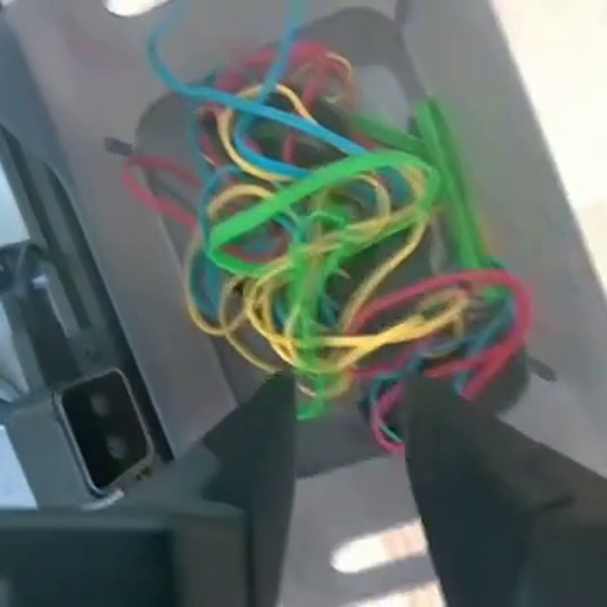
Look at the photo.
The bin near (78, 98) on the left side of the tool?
Yes

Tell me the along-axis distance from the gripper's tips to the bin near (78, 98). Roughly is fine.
5 in

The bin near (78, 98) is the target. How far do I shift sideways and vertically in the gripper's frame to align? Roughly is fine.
Left: 4 in, up: 2 in

